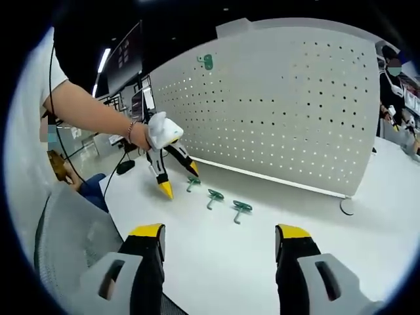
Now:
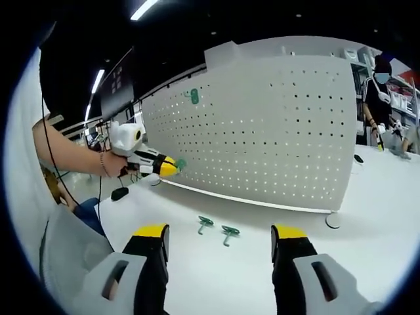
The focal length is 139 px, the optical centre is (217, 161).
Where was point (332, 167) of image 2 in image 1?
[351, 149]
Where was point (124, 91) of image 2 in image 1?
[131, 66]
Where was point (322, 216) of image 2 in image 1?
[337, 200]
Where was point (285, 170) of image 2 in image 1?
[304, 146]
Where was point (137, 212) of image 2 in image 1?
[143, 185]
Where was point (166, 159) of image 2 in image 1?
moved
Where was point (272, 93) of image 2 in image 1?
[293, 62]
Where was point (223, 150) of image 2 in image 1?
[236, 120]
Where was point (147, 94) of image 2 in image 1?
[156, 69]
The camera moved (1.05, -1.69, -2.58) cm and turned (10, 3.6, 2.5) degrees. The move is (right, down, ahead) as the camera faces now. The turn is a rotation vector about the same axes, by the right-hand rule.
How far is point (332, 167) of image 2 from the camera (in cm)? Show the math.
Same point in image 1: (351, 149)
Lens distortion: too large to triangulate
Depth ≈ 23.1 cm
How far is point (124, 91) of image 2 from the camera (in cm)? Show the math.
Same point in image 1: (131, 66)
Lens distortion: too large to triangulate
Depth ≈ 59.6 cm
